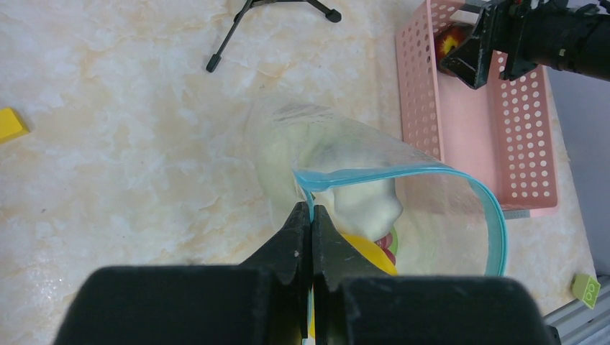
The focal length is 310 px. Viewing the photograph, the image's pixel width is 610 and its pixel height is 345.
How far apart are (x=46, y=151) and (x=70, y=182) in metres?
0.038

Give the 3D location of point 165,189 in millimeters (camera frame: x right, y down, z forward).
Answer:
(-160, 19, 342)

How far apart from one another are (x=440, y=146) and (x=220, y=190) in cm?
26.7

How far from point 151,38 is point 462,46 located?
38.1cm

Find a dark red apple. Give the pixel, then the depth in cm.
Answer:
(449, 39), 43.7 cm

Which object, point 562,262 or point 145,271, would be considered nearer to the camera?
point 145,271

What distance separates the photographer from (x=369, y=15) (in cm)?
45.7

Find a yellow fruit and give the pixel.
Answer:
(368, 253)

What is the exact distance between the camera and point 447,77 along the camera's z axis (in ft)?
1.622

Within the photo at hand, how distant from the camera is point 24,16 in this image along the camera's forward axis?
12.29 inches

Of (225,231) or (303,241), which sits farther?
(225,231)

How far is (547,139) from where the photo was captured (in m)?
0.446

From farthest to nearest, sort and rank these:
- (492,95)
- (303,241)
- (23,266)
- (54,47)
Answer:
(492,95) → (54,47) → (23,266) → (303,241)

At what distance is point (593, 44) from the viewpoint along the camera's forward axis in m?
0.297

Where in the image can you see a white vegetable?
(346,188)

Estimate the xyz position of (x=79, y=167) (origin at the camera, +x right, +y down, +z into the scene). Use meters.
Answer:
(-0.237, -0.006, 0.316)

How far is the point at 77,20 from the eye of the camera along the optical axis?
32.8 cm

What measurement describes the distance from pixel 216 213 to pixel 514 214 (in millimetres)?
405

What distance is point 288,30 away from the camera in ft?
1.345

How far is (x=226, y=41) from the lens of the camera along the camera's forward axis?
1.171ft
